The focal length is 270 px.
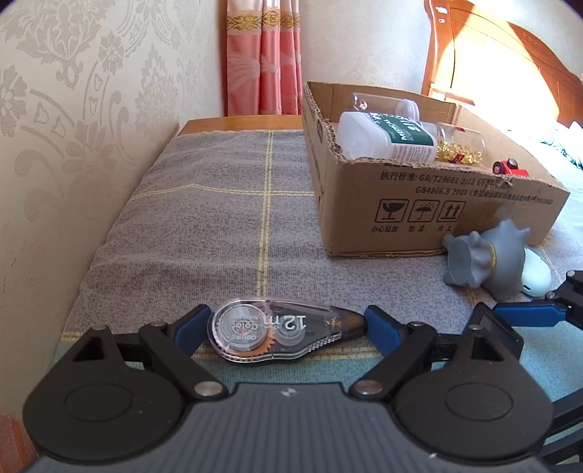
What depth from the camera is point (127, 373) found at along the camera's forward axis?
0.058 meters

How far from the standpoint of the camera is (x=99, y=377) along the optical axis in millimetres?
53

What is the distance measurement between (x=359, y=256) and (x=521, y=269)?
0.131 m

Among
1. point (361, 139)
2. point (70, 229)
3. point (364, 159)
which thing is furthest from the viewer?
point (361, 139)

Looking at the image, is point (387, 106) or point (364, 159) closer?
point (364, 159)

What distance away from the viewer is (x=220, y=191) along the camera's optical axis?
0.236 meters

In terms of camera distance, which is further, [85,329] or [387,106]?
[387,106]

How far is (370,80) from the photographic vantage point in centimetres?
117.6

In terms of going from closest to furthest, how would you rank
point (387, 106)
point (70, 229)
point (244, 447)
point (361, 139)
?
point (244, 447) → point (70, 229) → point (361, 139) → point (387, 106)

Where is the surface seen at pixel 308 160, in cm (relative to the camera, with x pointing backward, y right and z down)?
(-27.8, 2.0, -8.9)

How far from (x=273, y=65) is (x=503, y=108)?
1.217 meters

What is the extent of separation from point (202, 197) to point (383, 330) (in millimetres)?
182

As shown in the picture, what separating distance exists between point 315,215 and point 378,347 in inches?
5.01

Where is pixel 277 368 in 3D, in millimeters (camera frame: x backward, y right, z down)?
(-134, -6, 66)

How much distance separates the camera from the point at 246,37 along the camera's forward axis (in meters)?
0.583

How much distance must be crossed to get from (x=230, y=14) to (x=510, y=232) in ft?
2.643

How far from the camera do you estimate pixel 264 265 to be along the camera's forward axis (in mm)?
184

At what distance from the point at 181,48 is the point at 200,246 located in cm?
38.4

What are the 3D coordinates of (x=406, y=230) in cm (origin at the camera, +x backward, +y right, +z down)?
(-17.3, 8.0, -0.9)

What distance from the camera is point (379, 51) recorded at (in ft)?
3.461

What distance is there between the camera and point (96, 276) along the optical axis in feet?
0.527

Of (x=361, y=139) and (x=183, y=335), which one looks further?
(x=361, y=139)

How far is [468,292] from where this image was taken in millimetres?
168
